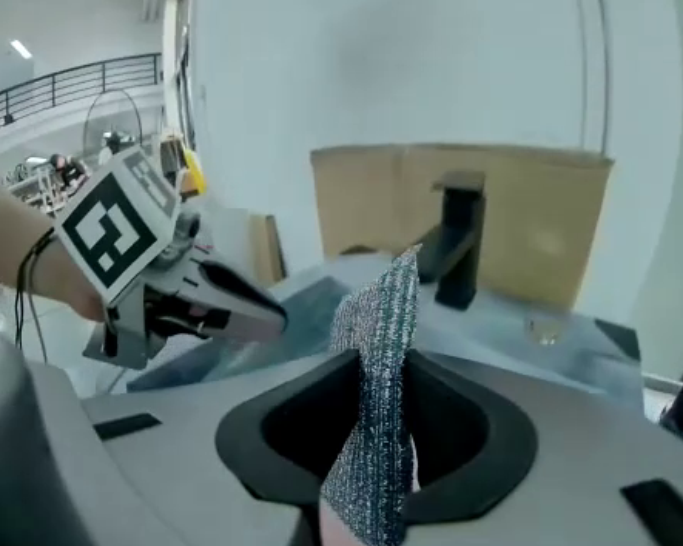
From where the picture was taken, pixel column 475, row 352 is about 9.1 inches away.
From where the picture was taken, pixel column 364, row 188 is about 17.6 inches away.
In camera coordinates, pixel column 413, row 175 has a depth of 13.6 inches.
